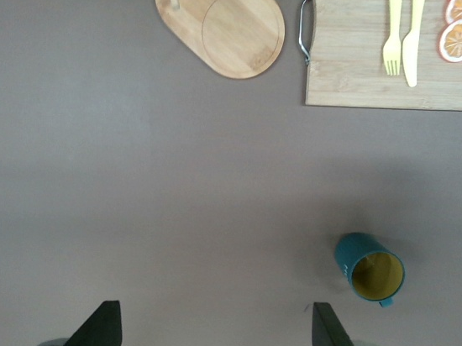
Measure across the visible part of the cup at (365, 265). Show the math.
Physical size ≈ 11.7 cm
Opposite edges: (338, 243), (397, 291)
Size in pixels = √((397 − 338)² + (291 − 243)²) = 76 px
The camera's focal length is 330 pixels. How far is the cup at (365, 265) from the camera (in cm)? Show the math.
Depth = focal length × physical size ÷ size in pixels = 330 × 11.7 ÷ 76 = 50.8 cm
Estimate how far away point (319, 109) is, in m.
0.530
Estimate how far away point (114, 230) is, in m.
0.579
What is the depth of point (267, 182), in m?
0.555
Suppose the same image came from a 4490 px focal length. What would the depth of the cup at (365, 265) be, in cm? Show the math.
Depth = focal length × physical size ÷ size in pixels = 4490 × 11.7 ÷ 76 = 691.2 cm
